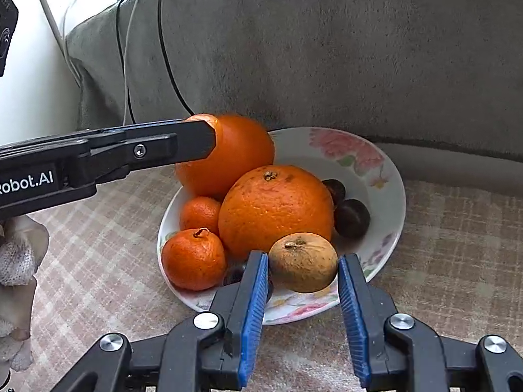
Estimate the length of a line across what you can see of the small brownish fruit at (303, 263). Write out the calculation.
True size ≈ 2.3 cm
Endpoints: (303, 233), (303, 292)
Size in the image = 292 − 233 = 59 px
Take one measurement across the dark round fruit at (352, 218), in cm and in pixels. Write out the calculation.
True size ≈ 2.5 cm
Endpoints: (352, 198), (352, 239)
Size in the image = 239 − 198 = 41 px
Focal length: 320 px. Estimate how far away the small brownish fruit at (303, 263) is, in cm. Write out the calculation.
Depth = focal length × true size / size in the image = 320 × 2.3 / 59 = 12.5 cm
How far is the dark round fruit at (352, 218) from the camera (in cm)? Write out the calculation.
Depth = focal length × true size / size in the image = 320 × 2.5 / 41 = 19.5 cm
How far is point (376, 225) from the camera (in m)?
0.190
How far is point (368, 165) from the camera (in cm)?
22.8
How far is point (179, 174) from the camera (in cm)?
21.9
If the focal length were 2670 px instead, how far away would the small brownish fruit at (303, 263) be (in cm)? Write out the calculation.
Depth = focal length × true size / size in the image = 2670 × 2.3 / 59 = 104.1 cm
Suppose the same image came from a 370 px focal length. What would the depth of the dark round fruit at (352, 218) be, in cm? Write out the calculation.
Depth = focal length × true size / size in the image = 370 × 2.5 / 41 = 22.6 cm
